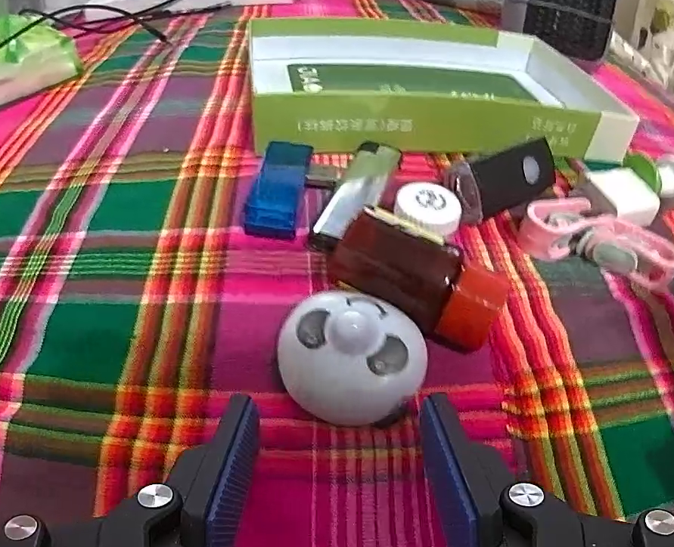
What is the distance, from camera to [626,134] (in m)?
0.250

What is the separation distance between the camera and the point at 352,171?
20.9 cm

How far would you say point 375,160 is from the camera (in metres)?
0.216

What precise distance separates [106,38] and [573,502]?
0.506 meters

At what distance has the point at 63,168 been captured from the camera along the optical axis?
22.1 cm

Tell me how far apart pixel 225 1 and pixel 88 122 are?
0.981 feet

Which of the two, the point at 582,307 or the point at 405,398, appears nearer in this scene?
the point at 405,398

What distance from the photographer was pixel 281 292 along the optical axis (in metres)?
0.167

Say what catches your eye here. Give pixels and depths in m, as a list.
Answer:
- tablecloth [35,242]: 0.180 m
- round grey gadget [350,358]: 0.129 m
- brown bottle [399,268]: 0.142 m

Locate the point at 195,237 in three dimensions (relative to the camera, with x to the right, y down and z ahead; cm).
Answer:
(-5.8, -1.5, 18.6)

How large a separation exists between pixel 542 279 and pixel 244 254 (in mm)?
123

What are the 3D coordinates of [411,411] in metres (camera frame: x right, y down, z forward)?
(0.023, 0.042, 0.137)

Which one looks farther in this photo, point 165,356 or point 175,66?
point 175,66

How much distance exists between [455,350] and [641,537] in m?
0.094

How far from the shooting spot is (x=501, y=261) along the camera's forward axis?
189mm

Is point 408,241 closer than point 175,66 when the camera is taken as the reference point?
Yes

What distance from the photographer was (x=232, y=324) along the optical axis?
6.14 inches

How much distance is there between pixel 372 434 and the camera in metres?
0.131
